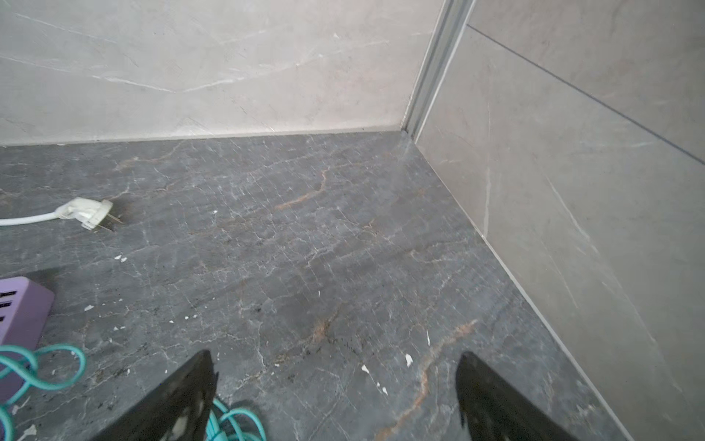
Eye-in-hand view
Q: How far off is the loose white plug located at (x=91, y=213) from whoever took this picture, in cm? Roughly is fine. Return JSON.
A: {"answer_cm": 27}
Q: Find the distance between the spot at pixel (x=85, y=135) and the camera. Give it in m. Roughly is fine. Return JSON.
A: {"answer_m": 0.39}
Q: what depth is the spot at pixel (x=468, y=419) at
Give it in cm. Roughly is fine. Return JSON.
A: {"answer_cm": 9}
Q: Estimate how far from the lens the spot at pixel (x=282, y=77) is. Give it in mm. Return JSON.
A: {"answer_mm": 424}
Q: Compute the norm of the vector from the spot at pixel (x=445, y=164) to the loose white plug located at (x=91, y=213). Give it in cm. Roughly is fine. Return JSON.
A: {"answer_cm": 55}
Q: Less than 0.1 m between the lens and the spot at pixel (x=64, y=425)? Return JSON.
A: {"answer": false}
